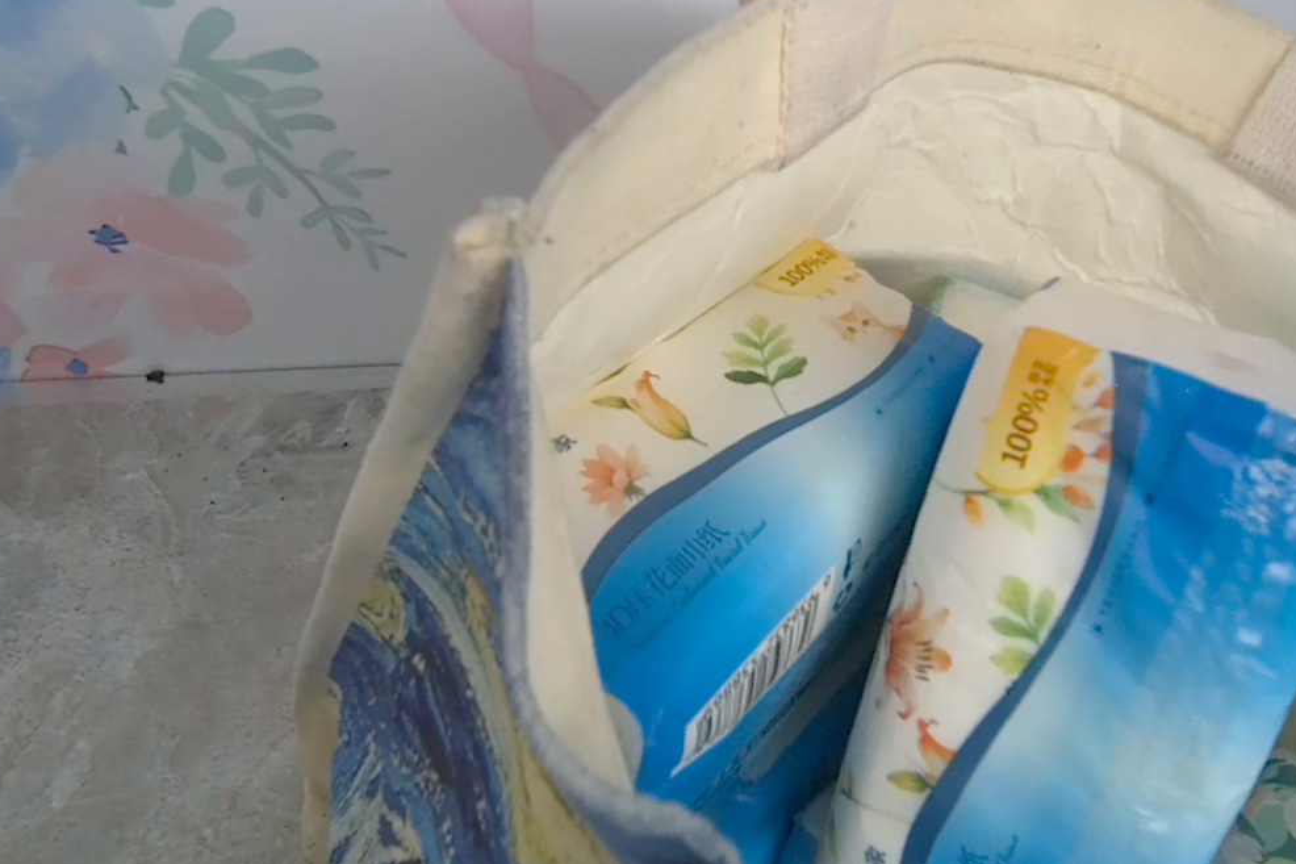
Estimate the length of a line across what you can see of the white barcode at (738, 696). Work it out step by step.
Real size: about 4.3 cm
Endpoints: (682, 758), (833, 593)
Size in pixels = sqrt((833 - 682)^2 + (758 - 593)^2) = 224 px
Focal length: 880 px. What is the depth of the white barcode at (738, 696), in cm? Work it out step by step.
Distance from the camera = focal length * real size / size in pixels = 880 * 4.3 / 224 = 16.9 cm
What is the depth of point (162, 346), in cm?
38.9
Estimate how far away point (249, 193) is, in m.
0.35
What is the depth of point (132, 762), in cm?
29.7
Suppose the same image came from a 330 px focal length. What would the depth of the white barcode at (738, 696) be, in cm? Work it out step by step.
Distance from the camera = focal length * real size / size in pixels = 330 * 4.3 / 224 = 6.3 cm
